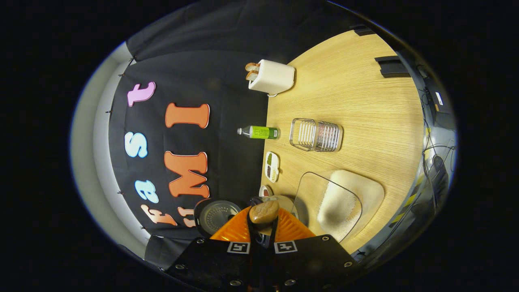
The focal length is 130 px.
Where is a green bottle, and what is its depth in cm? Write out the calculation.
Pixel: (260, 132)
Edges: (236, 130), (278, 134)
Span in the image = √((278 - 236)² + (134 - 130)²) = 42 px
True span ≈ 19.4 cm
Distance from the camera = focal length · true span / span in the image = 130 · 19.4 / 42 = 60.0 cm
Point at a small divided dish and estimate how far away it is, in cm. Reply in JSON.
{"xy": [272, 166], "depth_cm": 67.5}
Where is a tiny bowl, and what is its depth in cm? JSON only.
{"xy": [265, 191], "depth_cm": 77.3}
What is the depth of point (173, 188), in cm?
75.6
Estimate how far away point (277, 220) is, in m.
0.10
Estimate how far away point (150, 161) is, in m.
0.66
